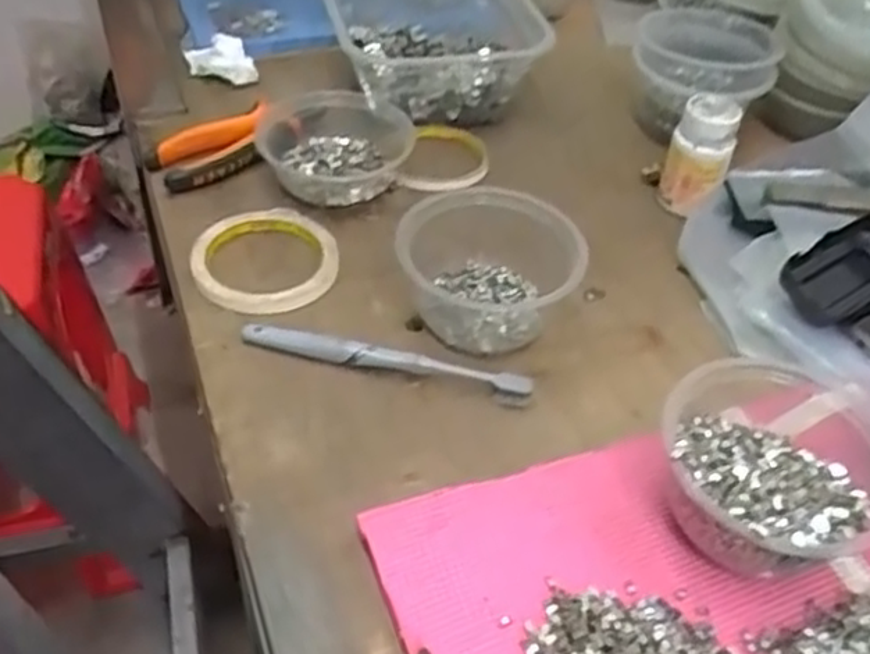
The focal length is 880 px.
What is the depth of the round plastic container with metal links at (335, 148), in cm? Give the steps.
Opposite edges: (256, 145), (414, 145)
Physical size parallel to the image plane ≈ 12.0 cm
Apparent size = 414 − 256 = 158 px
Distance = focal length × physical size / apparent size = 880 × 12.0 / 158 = 66.8 cm
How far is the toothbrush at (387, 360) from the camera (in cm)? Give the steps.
Opposite edges: (241, 328), (533, 393)
Physical size parallel to the image plane ≈ 18.3 cm
Apparent size = √((533 − 241)² + (393 − 328)²) = 299 px
Distance = focal length × physical size / apparent size = 880 × 18.3 / 299 = 53.9 cm
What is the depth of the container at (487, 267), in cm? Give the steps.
Opposite edges: (395, 256), (588, 256)
Physical size parallel to the image plane ≈ 12.4 cm
Apparent size = 588 − 395 = 193 px
Distance = focal length × physical size / apparent size = 880 × 12.4 / 193 = 56.5 cm
